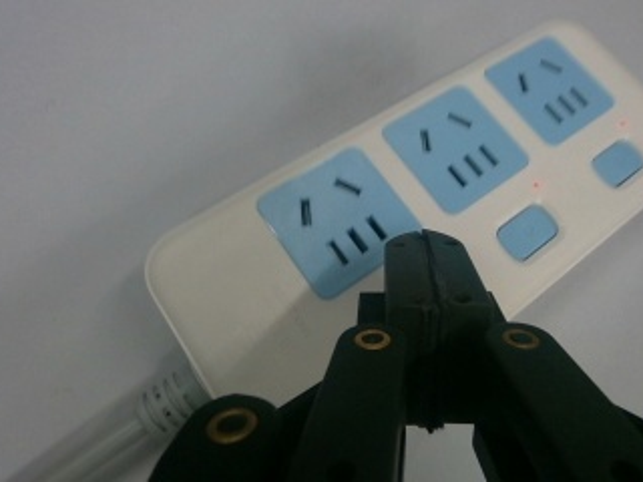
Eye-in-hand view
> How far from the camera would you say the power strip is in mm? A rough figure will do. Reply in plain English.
The distance from the camera to the power strip is 133 mm.
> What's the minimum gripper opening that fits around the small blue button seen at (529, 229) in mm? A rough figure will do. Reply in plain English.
The small blue button seen at (529, 229) measures 11 mm across.
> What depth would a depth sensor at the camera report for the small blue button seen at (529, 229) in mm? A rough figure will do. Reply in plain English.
From the lens, the small blue button seen at (529, 229) is about 125 mm away.
